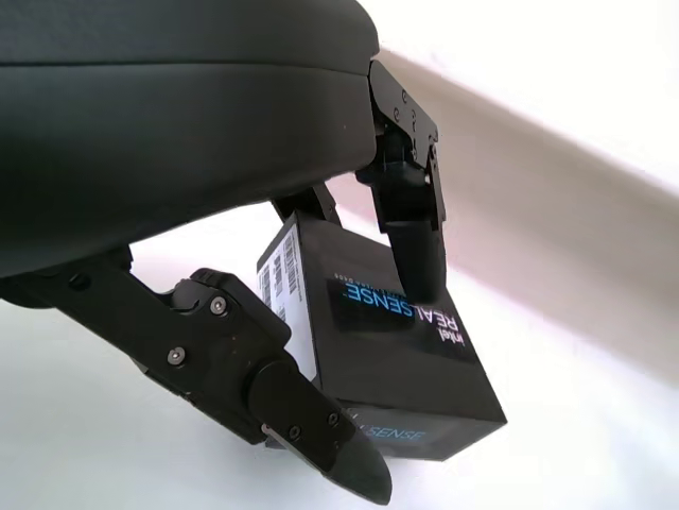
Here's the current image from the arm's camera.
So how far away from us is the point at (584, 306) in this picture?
Roughly 40.7 cm.
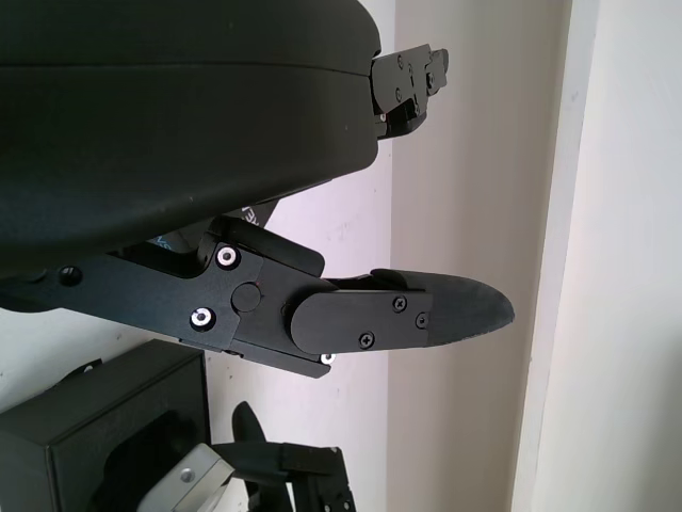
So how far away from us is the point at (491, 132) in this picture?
Roughly 44.6 cm.
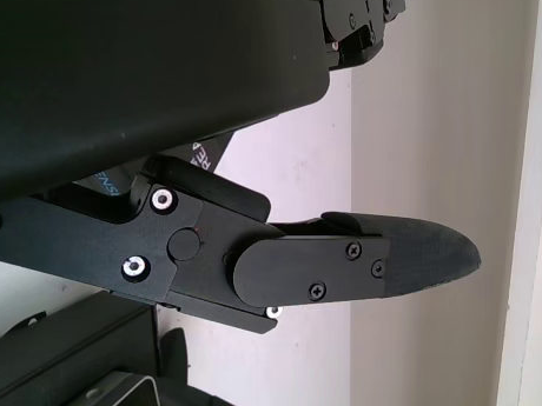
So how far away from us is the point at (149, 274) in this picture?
Roughly 8.3 cm.
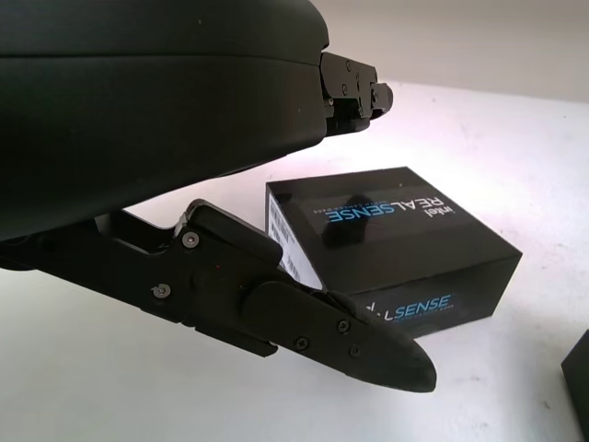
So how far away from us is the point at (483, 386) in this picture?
Roughly 13.8 cm.
